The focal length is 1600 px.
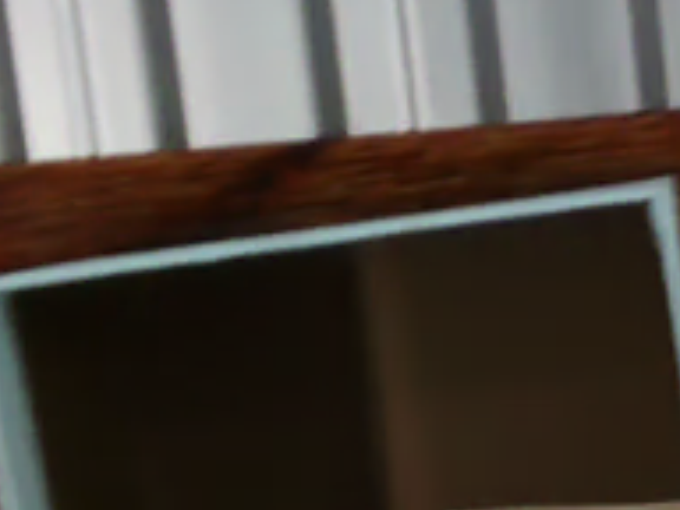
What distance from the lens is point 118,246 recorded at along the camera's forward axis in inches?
16.47

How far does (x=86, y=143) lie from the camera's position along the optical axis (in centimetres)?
41.9

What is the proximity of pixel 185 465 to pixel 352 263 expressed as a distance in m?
0.066

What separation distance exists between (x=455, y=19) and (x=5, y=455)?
0.146 metres

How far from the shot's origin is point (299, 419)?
407 mm

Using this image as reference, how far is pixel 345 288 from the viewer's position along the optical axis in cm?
40.2

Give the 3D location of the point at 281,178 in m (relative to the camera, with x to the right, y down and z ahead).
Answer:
(-0.014, -0.019, 0.408)

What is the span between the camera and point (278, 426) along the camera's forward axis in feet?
1.339

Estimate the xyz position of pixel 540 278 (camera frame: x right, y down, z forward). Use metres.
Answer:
(0.049, 0.006, 0.391)

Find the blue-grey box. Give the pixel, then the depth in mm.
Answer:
(12, 455), 355 mm

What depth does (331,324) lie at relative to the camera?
404mm

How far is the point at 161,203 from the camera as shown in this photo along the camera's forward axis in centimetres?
41.6

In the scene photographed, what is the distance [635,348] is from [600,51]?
7.4 cm

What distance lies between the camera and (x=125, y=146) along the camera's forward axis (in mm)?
417

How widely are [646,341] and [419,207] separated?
0.066 metres
